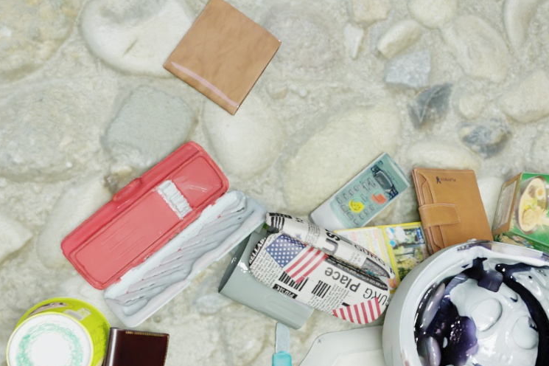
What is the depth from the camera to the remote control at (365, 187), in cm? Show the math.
Edges: (326, 228), (399, 167)
Physical size parallel to the image plane ≈ 12.1 cm
Size in pixels = √((399 - 326)² + (228 - 167)²) = 95 px
Focal length ≈ 680 px
Distance from the camera = focal length × physical size / size in pixels = 680 × 12.1 / 95 = 86.6 cm
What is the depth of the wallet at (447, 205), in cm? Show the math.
Edges: (415, 167), (434, 253)
Physical size parallel to the image plane ≈ 11.0 cm
Size in pixels = √((434 - 415)² + (253 - 167)²) = 88 px
Distance from the camera = focal length × physical size / size in pixels = 680 × 11.0 / 88 = 85.0 cm
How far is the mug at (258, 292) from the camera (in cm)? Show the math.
Edges: (245, 239), (297, 329)
Physical size parallel to the image plane ≈ 12.3 cm
Size in pixels = √((297 - 245)² + (329 - 239)²) = 104 px
Distance from the camera = focal length × physical size / size in pixels = 680 × 12.3 / 104 = 80.4 cm
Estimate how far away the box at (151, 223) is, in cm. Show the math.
Edges: (91, 286), (223, 173)
Physical size parallel to the image plane ≈ 19.8 cm
Size in pixels = √((223 - 91)² + (286 - 173)²) = 174 px
Distance from the camera = focal length × physical size / size in pixels = 680 × 19.8 / 174 = 77.4 cm
